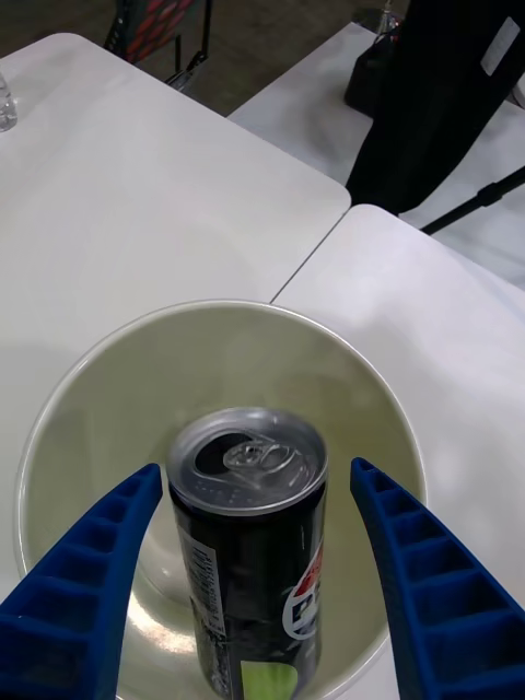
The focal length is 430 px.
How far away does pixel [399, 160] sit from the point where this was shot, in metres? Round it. 1.25 m from the camera.
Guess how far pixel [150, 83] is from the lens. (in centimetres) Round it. It's roughly 71 cm from the lens.
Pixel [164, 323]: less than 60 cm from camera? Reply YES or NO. YES
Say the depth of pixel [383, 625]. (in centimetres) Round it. It's 20 cm away.
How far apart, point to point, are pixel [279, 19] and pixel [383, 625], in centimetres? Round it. They're about 313 cm apart.
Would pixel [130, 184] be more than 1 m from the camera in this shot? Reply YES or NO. NO
